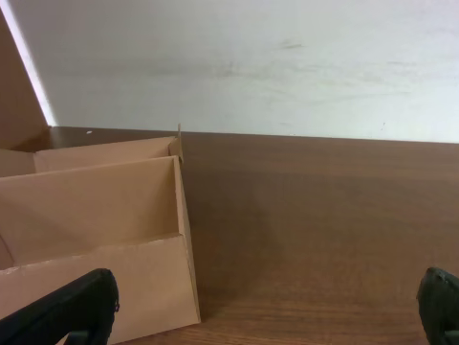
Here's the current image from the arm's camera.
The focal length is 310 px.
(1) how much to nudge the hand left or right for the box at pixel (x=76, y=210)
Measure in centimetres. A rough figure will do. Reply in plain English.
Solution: The left/right gap between the gripper fingers and the box at pixel (x=76, y=210) measures 21 cm to the left.
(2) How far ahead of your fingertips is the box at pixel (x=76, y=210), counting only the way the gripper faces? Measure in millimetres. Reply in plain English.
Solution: The box at pixel (x=76, y=210) lies ahead of the gripper tips, along the gripper axis, by 204 mm.
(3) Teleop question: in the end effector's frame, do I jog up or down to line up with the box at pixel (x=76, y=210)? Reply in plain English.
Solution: To aim directly at the box at pixel (x=76, y=210), the end effector must shift, in its own frame, down.
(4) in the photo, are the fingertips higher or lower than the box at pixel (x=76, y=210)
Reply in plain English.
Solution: The fingertips are lower in the photo.
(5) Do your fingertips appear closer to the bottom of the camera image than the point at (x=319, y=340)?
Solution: No.
